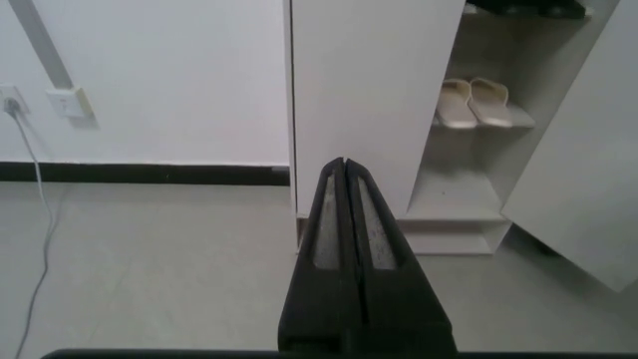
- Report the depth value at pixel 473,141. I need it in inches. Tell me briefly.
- 33.4 inches, roughly.
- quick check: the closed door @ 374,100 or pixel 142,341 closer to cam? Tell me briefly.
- Closer: the closed door @ 374,100
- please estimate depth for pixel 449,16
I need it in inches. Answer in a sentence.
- It's roughly 17.1 inches from the lens.
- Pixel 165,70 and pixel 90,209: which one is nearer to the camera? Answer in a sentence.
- Pretty sure it's pixel 165,70.
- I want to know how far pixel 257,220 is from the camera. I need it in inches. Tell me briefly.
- Maybe 33.4 inches.
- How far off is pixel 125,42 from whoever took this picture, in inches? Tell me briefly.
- 27.3 inches from the camera.
